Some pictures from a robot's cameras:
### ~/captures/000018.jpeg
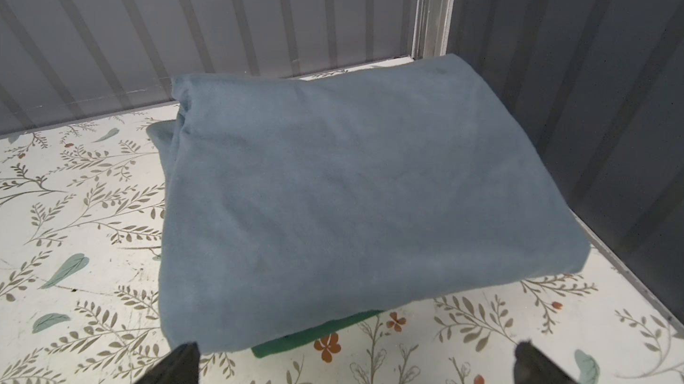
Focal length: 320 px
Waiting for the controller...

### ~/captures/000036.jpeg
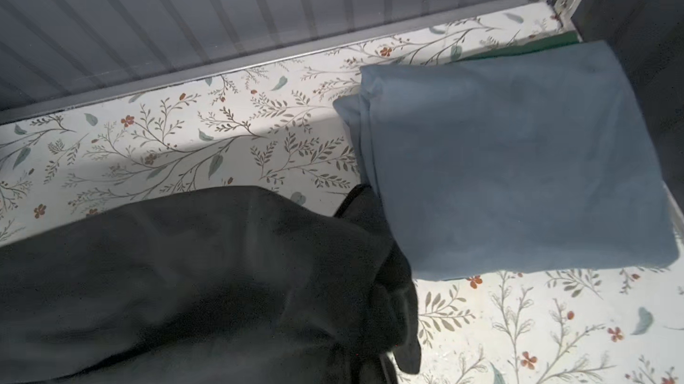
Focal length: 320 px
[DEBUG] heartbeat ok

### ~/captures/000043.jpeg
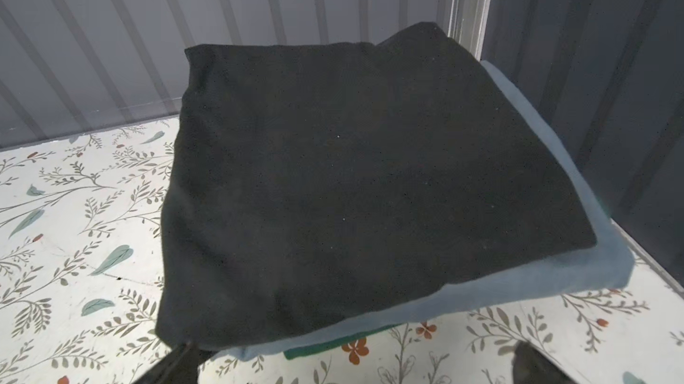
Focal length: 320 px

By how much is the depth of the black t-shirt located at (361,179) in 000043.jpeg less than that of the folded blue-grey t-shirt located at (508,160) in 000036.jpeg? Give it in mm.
114 mm.
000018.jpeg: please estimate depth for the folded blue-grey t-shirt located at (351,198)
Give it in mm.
199 mm.
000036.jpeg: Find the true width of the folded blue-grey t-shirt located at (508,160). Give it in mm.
260 mm.
